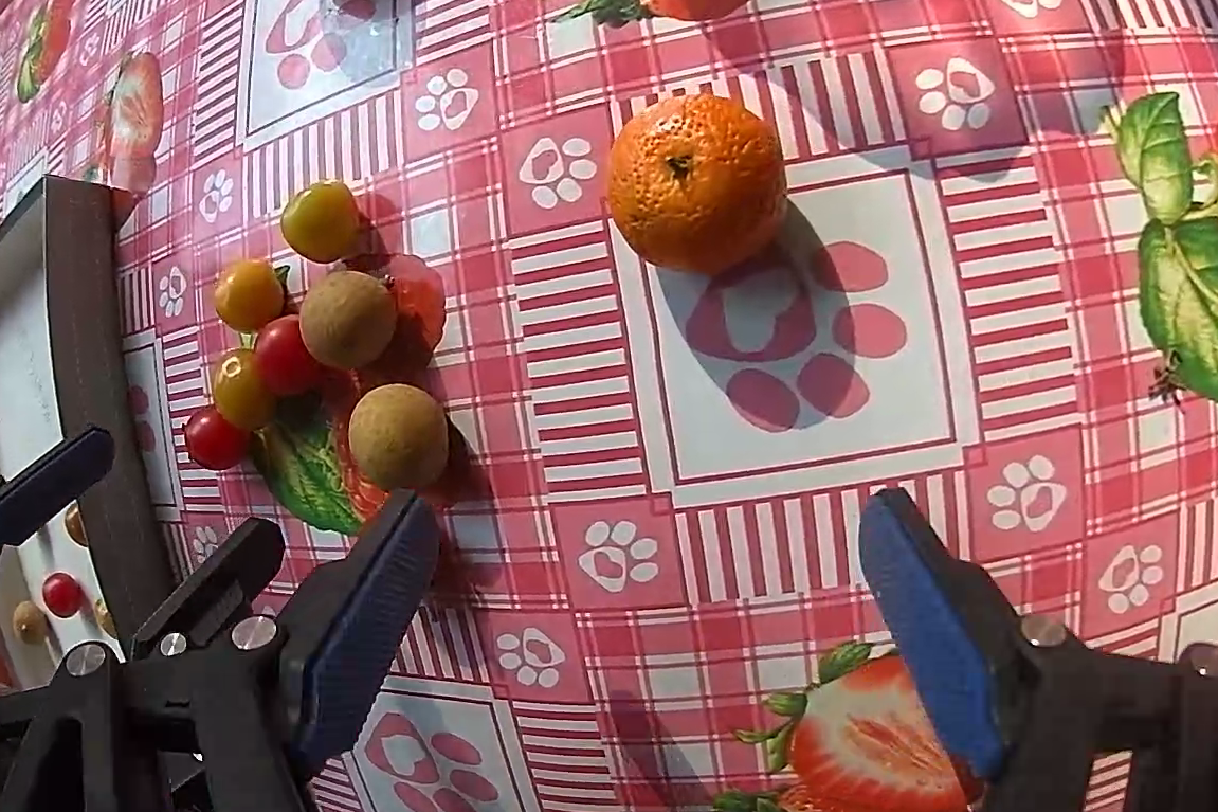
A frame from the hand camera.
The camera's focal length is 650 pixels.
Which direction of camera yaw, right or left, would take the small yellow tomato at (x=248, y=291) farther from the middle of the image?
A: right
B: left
A
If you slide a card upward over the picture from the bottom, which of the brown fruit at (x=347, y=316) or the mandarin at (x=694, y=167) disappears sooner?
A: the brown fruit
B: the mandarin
A
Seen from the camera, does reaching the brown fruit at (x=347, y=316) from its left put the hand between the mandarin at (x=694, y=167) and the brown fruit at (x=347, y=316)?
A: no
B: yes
A
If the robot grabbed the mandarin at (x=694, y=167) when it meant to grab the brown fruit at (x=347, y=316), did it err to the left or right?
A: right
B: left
A
